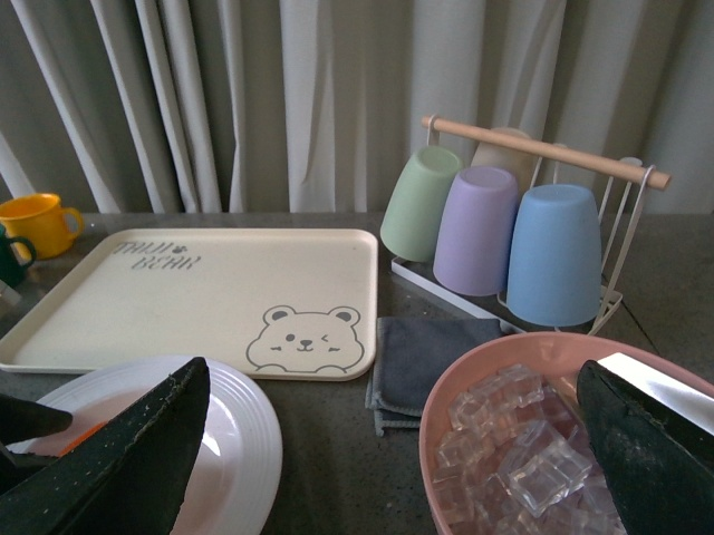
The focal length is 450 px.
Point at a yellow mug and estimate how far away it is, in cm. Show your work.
Position in the image: (36, 216)
Opposite edges: (25, 237), (58, 196)
Span in pixels = √((58 − 25)² + (237 − 196)²) = 53 px
Physical span ≈ 6.8 cm
Depth = focal length × physical span / span in pixels = 450 × 6.8 / 53 = 57.7 cm
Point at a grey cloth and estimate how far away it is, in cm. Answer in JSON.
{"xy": [417, 348], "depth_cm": 42.1}
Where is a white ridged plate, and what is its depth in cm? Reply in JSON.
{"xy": [234, 479], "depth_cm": 30.4}
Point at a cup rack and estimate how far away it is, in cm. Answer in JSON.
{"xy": [645, 178], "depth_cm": 35.1}
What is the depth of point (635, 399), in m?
0.084
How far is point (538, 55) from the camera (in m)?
0.531
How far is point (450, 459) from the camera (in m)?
0.261
